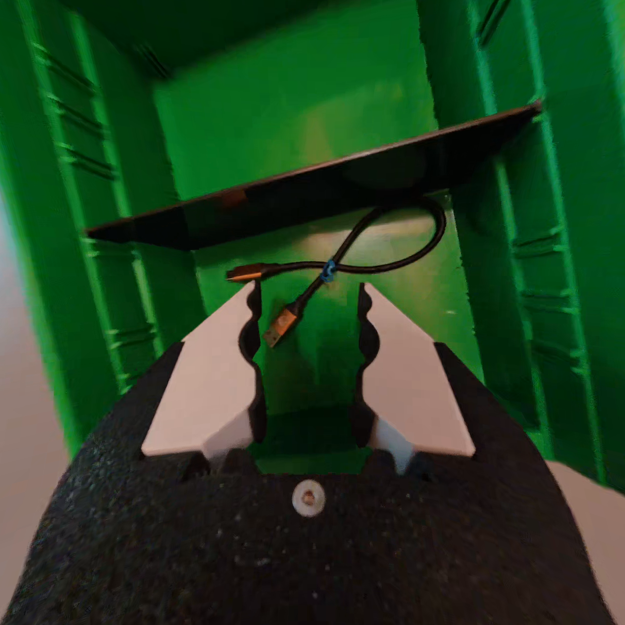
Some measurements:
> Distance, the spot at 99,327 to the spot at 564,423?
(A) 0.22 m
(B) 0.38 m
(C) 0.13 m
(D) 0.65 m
(A)
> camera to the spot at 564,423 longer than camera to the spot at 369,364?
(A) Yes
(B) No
(A)
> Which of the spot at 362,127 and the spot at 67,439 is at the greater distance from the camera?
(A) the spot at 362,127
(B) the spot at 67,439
(A)
